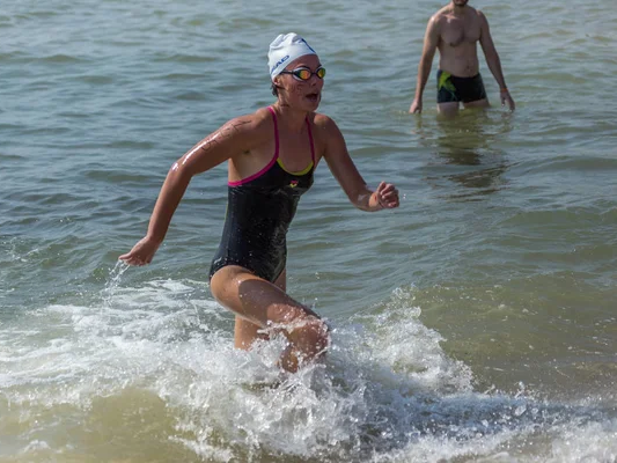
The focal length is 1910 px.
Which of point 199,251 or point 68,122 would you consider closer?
point 199,251

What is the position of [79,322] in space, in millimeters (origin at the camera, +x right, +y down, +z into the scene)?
(-1527, 605, 12737)

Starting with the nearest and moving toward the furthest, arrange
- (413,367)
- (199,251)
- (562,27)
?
(413,367)
(199,251)
(562,27)

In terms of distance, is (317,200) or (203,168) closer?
(203,168)

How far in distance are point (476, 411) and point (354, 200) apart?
124 centimetres

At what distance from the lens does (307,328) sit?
29.2 ft

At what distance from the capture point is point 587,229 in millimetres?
15266

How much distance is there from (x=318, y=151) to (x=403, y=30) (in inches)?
1086

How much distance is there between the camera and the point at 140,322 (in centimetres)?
1270

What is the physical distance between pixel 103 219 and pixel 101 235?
0.96m

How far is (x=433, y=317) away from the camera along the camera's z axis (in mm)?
12378

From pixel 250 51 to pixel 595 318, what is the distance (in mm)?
22266

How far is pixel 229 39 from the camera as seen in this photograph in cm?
3578

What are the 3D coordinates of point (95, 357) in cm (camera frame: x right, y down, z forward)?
(-127, 75, 1144)

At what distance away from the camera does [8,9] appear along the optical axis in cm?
3930

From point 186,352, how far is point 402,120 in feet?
45.6

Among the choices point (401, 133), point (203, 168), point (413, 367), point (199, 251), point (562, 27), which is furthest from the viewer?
point (562, 27)

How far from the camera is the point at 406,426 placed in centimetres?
946

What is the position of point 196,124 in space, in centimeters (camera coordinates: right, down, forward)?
(-142, -136, 2426)

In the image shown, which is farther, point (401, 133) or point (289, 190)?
point (401, 133)

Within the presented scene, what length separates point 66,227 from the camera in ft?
54.3

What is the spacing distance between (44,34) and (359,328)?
26.2 m

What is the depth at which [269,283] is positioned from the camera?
933 cm
